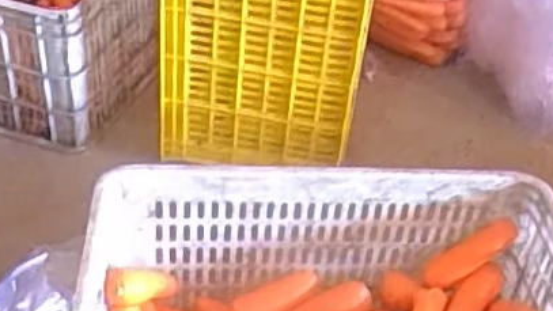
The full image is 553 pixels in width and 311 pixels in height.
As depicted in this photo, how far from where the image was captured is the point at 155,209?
37.27 inches

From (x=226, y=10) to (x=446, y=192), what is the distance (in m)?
0.417

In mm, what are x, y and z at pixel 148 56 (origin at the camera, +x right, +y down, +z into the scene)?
(-233, -181, 1491)

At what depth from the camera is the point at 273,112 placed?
4.110 feet

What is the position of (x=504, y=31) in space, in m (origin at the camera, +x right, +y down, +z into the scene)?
(0.445, -0.241, 1.577)

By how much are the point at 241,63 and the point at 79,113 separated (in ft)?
0.996

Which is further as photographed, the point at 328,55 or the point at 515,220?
the point at 328,55

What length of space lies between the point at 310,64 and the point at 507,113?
19.38 inches

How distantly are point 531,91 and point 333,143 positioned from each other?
43.8 centimetres

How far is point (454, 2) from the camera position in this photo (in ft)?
5.026

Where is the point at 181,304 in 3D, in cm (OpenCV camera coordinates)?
(-11.9, 18.8, 103.1)

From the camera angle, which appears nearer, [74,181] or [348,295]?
[348,295]

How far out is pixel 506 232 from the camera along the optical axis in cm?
99.3

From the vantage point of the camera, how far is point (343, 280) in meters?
1.038

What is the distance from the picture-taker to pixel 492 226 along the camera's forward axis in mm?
995

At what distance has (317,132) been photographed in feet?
4.162

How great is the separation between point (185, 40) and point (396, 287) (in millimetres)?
471

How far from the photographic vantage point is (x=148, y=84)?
150.9 cm

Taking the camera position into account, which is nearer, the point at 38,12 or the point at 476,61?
the point at 38,12

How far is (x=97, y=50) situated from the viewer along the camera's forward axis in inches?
52.60

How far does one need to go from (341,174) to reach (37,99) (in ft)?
2.036

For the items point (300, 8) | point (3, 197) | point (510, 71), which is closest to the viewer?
point (300, 8)

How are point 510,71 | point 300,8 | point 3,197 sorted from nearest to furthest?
1. point 300,8
2. point 3,197
3. point 510,71
